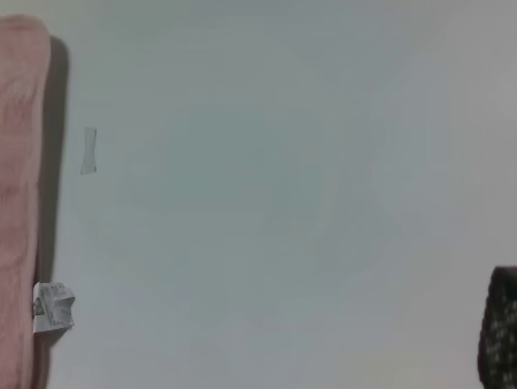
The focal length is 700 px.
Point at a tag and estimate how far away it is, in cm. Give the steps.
Pixel: (54, 306)
Opposite edges: (53, 283), (53, 332)
Size in the image = 332 - 283 = 49 px
Actual size ≈ 2.8 cm
Depth = focal length × actual size / size in the image = 700 × 2.8 / 49 = 40.0 cm
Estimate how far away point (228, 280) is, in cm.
40.8
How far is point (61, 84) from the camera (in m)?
0.521
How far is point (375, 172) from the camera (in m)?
0.448
